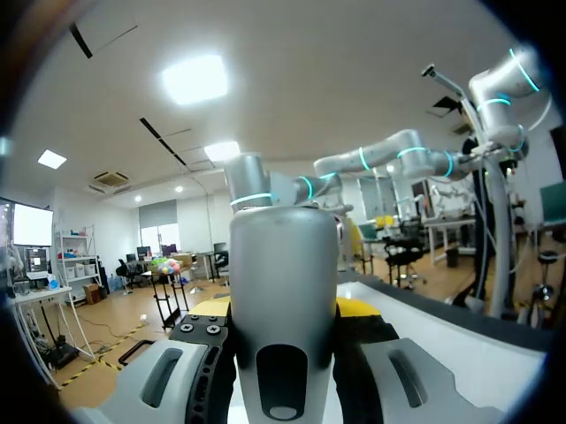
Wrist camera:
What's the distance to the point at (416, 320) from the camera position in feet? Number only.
1.0

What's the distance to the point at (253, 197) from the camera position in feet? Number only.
1.3

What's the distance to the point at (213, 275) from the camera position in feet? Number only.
14.9

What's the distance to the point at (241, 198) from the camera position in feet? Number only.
1.3

